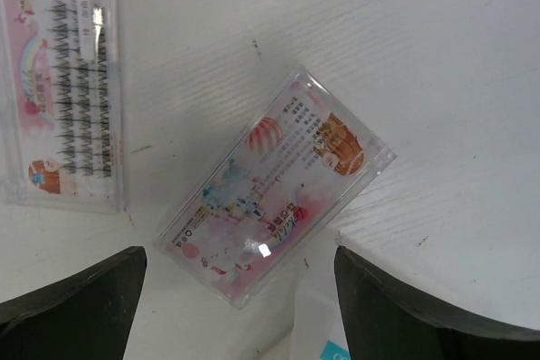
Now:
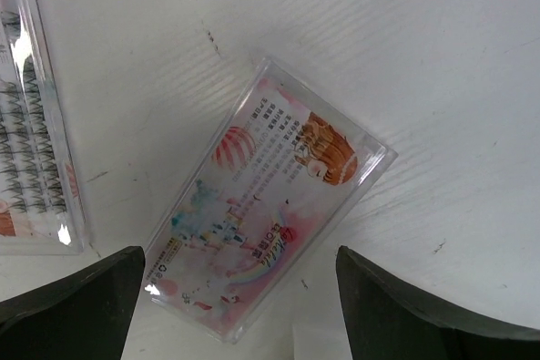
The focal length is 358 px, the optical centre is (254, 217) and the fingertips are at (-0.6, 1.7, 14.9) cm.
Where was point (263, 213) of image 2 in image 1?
[281, 193]
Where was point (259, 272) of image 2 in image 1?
[272, 244]
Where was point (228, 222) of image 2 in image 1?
[250, 198]
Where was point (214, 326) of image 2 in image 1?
[225, 290]
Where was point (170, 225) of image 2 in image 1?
[201, 195]
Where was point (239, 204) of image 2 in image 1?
[262, 183]
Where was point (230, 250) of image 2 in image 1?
[249, 222]
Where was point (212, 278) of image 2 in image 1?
[230, 246]
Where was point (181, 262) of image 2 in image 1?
[206, 229]
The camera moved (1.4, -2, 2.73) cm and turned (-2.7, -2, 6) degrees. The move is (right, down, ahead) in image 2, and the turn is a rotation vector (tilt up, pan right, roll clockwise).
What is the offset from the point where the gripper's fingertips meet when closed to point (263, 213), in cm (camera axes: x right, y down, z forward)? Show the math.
In image 1: (281, 193)
Lens distortion: small
Corrected for the turn = (281, 193) rotated by (2.7, 2, -6) degrees = (290, 173)
Shift in y = 173 - 213 = -40 px
Pixels from centre = 173 - 217 = -44 px
Depth = (focal length · move down - pixels from centre · move ahead) / shift = (358 · (-2) - (-44) · 2.73) / (-40) = (-716 - (-120.12)) / (-40) = -595.88 / (-40) = 14.9 cm
Right of the camera = (x - centre x) · depth / focal length = (263 - 254) · 14.9 / 358 = 0.4 cm
Down from the camera = (y - centre y) · depth / focal length = (213 - 217) · 14.9 / 358 = -0.2 cm
Offset = (right, down, depth) - fingertips = (0.4, -0.2, 14.9) - (-0.6, 1.7, 14.9) = (1.0, -1.9, 0.0) cm
Between the fingers? maybe
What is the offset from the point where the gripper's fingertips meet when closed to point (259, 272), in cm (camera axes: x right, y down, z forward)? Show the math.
In image 1: (272, 244)
Lens distortion: small
Corrected for the turn = (272, 244) rotated by (2.7, 2, -6) degrees = (286, 224)
Shift in y = 224 - 272 = -48 px
Pixels from centre = 224 - 217 = 7 px
Depth = (focal length · move down - pixels from centre · move ahead) / shift = (358 · (-2) - 7 · 2.73) / (-48) = (-716 - 19.11) / (-48) = -735.11 / (-48) = 15.3 cm
Right of the camera = (x - centre x) · depth / focal length = (259 - 254) · 15.3 / 358 = 0.2 cm
Down from the camera = (y - centre y) · depth / focal length = (272 - 217) · 15.3 / 358 = 2.4 cm
Offset = (right, down, depth) - fingertips = (0.2, 2.4, 15.3) - (-0.6, 1.7, 14.9) = (0.8, 0.7, 0.4) cm
Between the fingers? yes
